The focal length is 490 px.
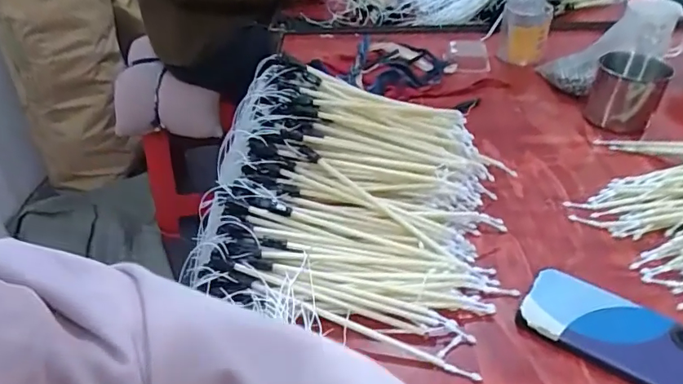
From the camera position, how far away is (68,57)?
153.3 cm

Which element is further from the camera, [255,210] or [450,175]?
[450,175]

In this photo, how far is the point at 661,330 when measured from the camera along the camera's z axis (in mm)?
424

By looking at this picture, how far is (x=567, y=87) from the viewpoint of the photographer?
0.777m

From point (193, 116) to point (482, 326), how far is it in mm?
959

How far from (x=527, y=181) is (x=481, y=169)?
0.250 ft

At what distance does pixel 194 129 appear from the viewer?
120.6 cm

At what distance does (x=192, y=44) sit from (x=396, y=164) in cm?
77.2

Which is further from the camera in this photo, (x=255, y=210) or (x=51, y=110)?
(x=51, y=110)

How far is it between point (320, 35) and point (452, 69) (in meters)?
0.307

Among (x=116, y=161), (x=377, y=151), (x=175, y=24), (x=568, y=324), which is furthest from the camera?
(x=116, y=161)

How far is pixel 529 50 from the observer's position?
856mm

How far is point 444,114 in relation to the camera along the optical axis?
0.579 m

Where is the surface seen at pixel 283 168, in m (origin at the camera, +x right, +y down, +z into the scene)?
(-0.059, -0.024, 0.498)

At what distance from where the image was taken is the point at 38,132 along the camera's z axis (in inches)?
58.18

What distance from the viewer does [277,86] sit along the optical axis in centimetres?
52.9

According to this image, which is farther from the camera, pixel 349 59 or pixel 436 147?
pixel 349 59

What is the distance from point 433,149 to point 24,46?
1.296m

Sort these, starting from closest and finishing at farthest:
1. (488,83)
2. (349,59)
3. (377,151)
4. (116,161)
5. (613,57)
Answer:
(377,151)
(613,57)
(488,83)
(349,59)
(116,161)

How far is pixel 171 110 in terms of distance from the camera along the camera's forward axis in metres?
1.207

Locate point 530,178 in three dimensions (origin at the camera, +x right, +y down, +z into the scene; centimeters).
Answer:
(23.6, -1.6, 60.9)

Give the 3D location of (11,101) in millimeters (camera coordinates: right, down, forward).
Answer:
(-974, -268, 1425)

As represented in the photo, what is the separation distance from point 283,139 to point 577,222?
0.340 m
